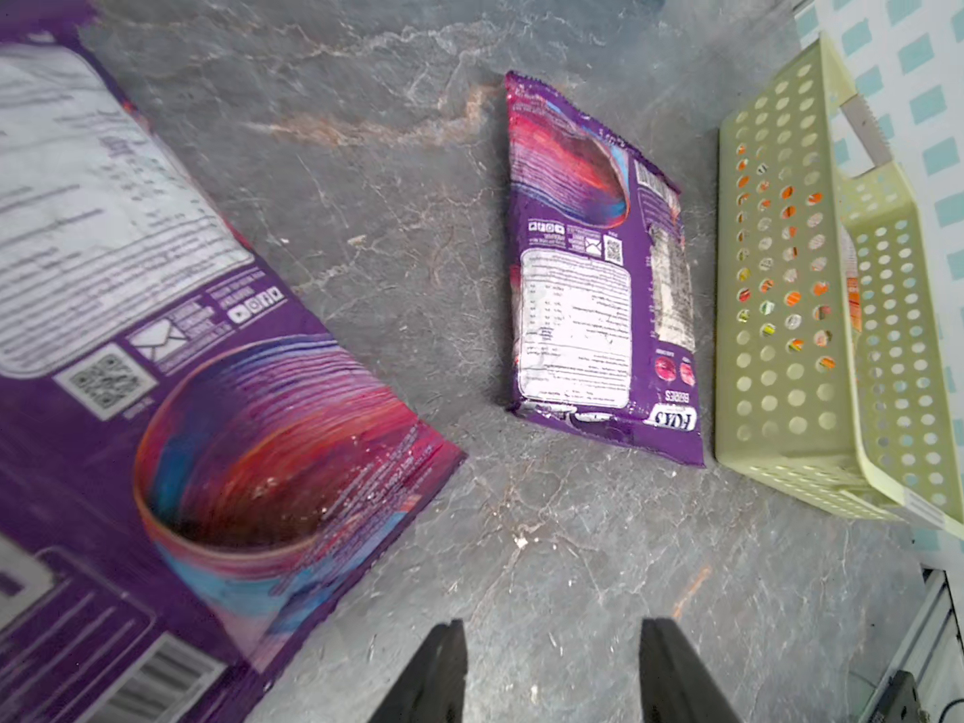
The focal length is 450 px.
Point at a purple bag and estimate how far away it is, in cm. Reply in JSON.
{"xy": [604, 364], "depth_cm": 20.7}
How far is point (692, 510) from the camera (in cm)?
26.5
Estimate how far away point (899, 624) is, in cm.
43.5
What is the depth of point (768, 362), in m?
0.276
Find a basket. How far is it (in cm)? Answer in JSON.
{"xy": [833, 424], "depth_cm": 23.5}
